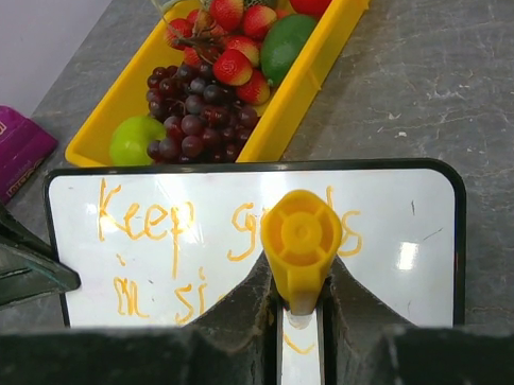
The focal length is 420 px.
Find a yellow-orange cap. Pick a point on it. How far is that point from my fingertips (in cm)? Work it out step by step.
Where the fingertips would meet: at (299, 254), depth ~ 14.9 cm
Yellow-orange cap: at (302, 228), depth ~ 7.1 cm
Ahead = object depth - fingertip depth = 7.1 - 14.9 = -7.8 cm
Right of the fingertips ~ 0.2 cm
Down from the fingertips ~ -1.4 cm
Total distance = sqrt(ahead**2 + right**2 + down**2) = sqrt((-7.8)**2 + 0.2**2 + (-1.4)**2) = 7.9 cm
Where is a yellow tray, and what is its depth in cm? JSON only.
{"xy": [122, 102], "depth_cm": 50.4}
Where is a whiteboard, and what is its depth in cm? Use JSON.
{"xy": [157, 240], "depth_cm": 28.4}
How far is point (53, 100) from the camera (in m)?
0.659
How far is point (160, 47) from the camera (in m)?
0.527
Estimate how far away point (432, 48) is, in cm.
43.6
